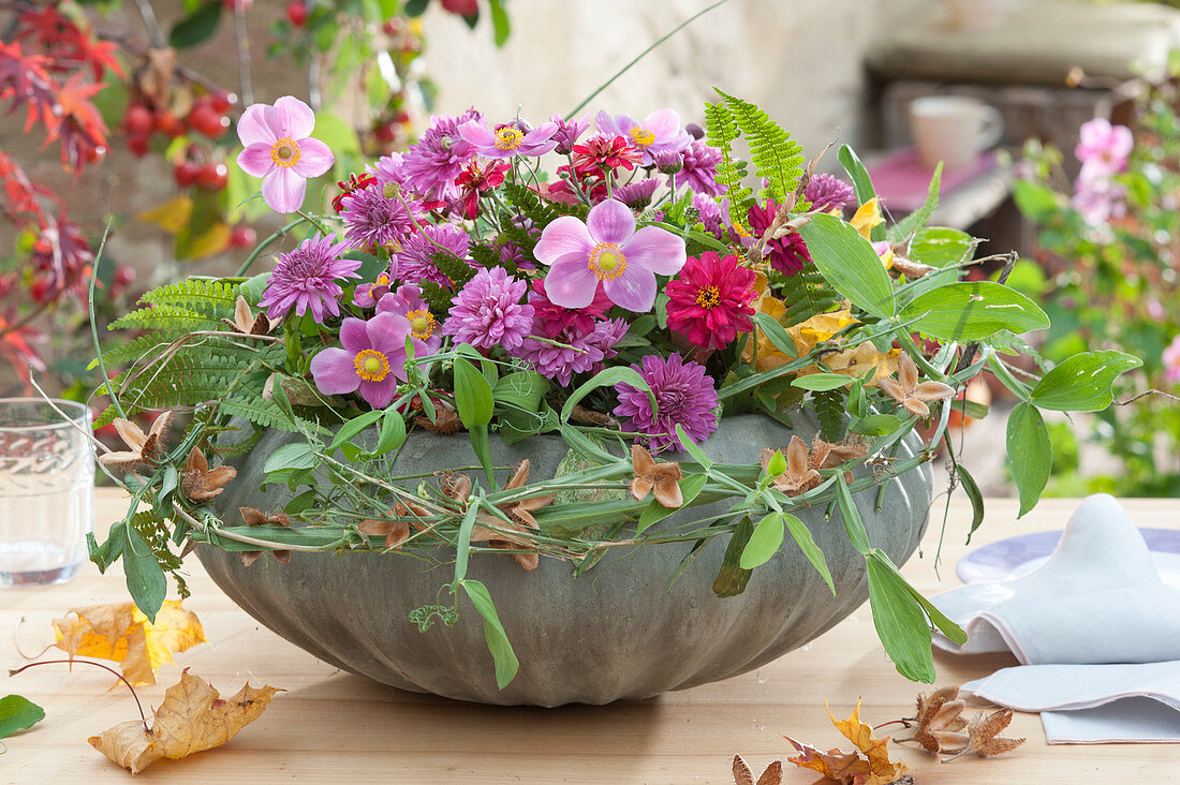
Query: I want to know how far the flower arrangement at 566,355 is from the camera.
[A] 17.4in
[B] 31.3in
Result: B
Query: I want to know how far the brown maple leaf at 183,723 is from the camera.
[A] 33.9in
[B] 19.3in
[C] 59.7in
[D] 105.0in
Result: A
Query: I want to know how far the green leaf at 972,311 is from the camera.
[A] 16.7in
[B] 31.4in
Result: B
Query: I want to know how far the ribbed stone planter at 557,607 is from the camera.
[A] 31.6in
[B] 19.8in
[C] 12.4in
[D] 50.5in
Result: A
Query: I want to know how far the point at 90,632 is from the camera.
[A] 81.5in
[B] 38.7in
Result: B
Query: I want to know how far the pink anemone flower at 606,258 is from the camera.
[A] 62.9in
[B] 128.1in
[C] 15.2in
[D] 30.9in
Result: D
